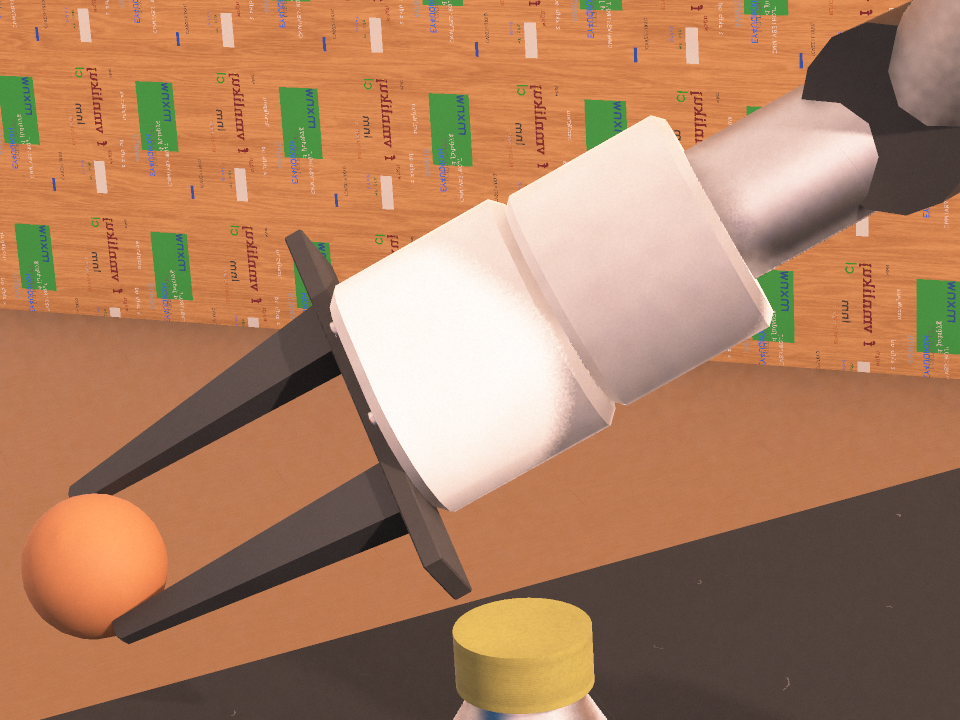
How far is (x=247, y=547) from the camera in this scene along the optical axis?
80.8cm

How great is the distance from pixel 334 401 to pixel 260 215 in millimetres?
333

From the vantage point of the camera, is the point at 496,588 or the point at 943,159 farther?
the point at 496,588

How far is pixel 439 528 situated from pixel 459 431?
30mm

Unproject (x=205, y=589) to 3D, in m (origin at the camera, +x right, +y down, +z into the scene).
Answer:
(-0.079, 0.066, 0.808)

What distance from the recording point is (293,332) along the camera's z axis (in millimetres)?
835

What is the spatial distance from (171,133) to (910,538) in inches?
104.98

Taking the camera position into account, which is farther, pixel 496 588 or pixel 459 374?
pixel 496 588

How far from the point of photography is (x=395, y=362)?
2.594ft

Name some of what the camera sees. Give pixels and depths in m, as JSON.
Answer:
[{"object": "ball", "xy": [92, 564], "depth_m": 0.809}]

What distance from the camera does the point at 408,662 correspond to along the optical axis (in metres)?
0.951

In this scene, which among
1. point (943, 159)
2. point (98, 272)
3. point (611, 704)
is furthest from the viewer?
point (98, 272)

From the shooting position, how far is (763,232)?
787mm

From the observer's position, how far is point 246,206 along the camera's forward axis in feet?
11.832

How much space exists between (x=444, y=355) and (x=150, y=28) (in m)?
2.841

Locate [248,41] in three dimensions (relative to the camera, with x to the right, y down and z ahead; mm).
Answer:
(-289, -398, 3524)

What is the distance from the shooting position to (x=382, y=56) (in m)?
3.466

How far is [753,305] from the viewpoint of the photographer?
2.574ft
